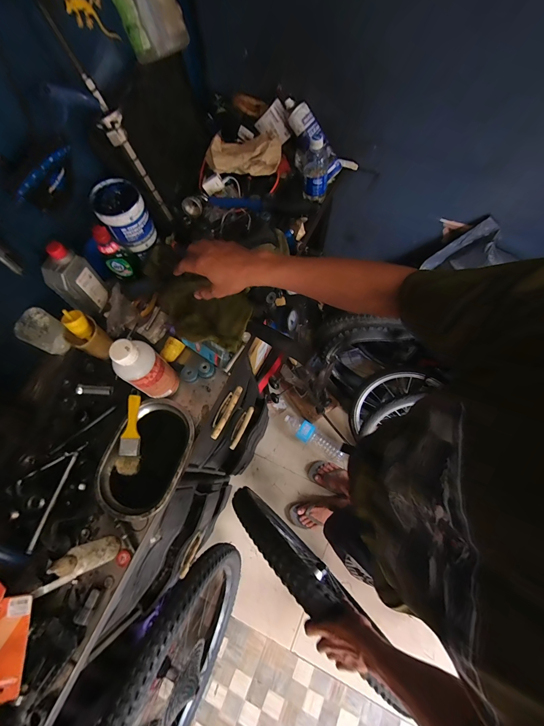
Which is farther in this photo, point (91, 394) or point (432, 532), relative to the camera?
point (91, 394)

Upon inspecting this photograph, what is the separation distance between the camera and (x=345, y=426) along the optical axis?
1366mm

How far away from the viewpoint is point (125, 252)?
677mm

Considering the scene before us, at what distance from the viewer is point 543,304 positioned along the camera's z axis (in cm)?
21.1

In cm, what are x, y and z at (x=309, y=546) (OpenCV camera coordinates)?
(15.9, 78.1, 125.5)

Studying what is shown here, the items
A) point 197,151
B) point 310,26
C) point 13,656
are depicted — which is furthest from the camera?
point 197,151

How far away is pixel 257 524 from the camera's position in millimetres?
767

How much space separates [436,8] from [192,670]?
147.4 cm

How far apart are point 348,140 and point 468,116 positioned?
346 mm

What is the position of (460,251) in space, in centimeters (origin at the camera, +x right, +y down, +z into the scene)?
(56.6, -33.3, 88.3)

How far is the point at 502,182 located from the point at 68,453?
3.717ft

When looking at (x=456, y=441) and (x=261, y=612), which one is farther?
(x=261, y=612)

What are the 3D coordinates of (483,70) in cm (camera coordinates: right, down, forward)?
(32.2, -44.4, 44.8)

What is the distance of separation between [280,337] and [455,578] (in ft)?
1.518

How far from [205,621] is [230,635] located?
0.112 m

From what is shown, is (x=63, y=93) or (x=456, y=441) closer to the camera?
(x=456, y=441)

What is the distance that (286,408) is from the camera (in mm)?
1455

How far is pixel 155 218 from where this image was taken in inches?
28.81

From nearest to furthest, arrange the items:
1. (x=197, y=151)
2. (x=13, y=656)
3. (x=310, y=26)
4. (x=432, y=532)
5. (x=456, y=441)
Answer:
(x=456, y=441) < (x=432, y=532) < (x=13, y=656) < (x=310, y=26) < (x=197, y=151)

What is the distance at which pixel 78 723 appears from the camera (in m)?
0.713

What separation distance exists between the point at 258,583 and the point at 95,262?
1.329 m

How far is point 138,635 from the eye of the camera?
107.4 centimetres

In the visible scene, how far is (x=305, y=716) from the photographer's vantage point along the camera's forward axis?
1.067 metres
